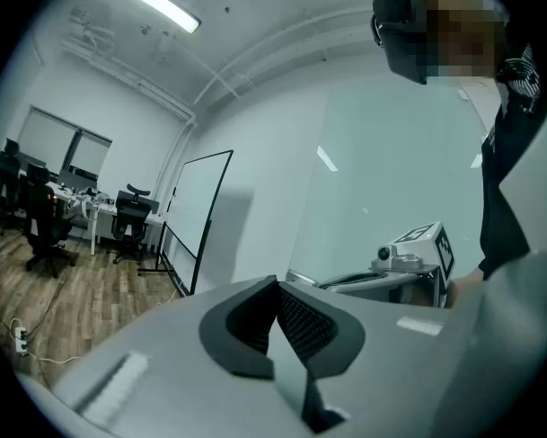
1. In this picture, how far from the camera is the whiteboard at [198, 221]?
100.1 cm
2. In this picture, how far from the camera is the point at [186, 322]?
5.0 cm
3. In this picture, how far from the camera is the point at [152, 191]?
202.6 cm
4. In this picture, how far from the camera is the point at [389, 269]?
14.6 cm
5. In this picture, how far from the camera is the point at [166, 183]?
215.0 cm
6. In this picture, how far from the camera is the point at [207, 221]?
92.4 cm
